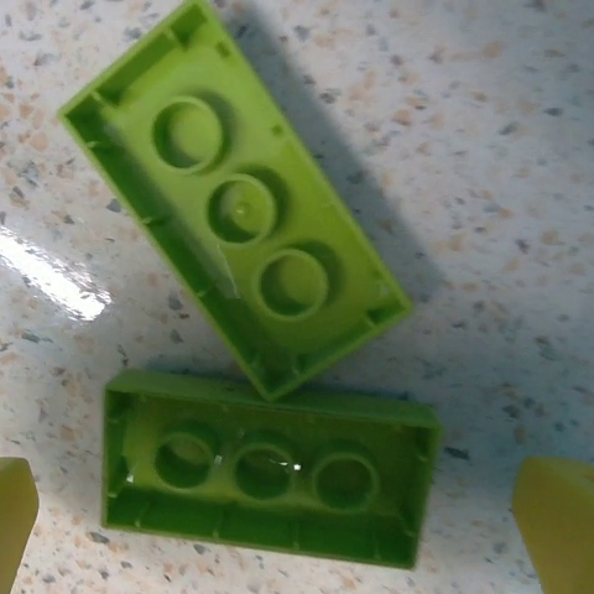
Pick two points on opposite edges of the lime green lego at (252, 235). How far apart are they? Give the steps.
Real size ≈ 6.3 cm
Edge pixels: (128, 52), (337, 359)
Size in the image = sqrt((337 - 128)^2 + (359 - 52)^2) = 371 px
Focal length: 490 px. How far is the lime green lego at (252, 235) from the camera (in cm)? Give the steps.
Depth = focal length * real size / size in the image = 490 * 6.3 / 371 = 8.3 cm
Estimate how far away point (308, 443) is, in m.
0.10
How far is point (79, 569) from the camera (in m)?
0.12
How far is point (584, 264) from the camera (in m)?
0.09
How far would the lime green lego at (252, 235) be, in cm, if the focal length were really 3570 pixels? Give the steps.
Depth = focal length * real size / size in the image = 3570 * 6.3 / 371 = 60.6 cm
